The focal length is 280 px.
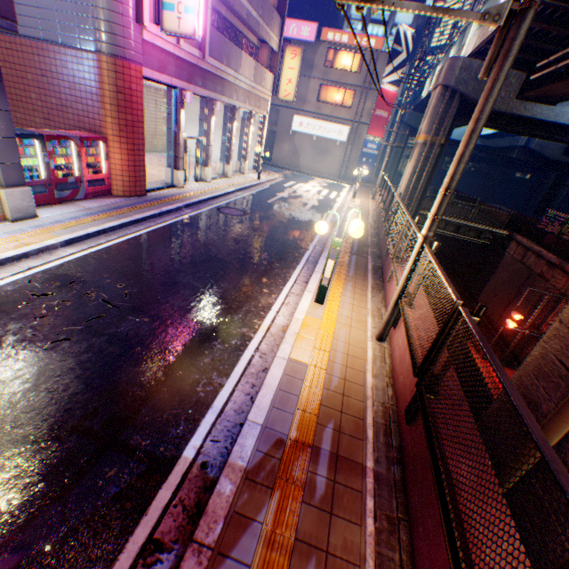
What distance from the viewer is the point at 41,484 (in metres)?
3.01

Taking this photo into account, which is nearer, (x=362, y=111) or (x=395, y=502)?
(x=395, y=502)

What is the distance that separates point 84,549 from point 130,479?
629 millimetres

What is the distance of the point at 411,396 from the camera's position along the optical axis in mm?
3855

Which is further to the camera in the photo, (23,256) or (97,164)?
(97,164)

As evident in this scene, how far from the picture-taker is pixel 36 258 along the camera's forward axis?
6.68 m

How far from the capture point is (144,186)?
11.8m

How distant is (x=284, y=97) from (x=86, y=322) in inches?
877

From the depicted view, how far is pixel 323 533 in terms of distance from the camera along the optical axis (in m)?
2.93

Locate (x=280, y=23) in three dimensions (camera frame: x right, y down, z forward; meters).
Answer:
(-0.27, -17.81, 19.42)

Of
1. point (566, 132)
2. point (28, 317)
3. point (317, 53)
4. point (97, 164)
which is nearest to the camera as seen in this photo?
point (28, 317)

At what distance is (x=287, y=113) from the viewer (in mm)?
30953

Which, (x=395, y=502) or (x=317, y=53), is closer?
(x=395, y=502)

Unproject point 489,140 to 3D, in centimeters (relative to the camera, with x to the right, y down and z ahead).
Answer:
(2771, -1941, 3847)

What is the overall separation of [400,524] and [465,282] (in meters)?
28.7

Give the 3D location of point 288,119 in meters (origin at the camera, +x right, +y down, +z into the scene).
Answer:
(0.44, -18.08, 31.19)

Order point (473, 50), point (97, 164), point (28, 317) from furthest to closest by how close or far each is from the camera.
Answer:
1. point (473, 50)
2. point (97, 164)
3. point (28, 317)

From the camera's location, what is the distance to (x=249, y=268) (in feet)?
27.8

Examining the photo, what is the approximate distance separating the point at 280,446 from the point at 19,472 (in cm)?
286

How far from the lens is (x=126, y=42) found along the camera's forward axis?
30.3ft

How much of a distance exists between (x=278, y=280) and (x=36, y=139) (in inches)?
313

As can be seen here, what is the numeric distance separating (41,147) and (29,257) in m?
3.90

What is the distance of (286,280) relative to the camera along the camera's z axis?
8.23 meters
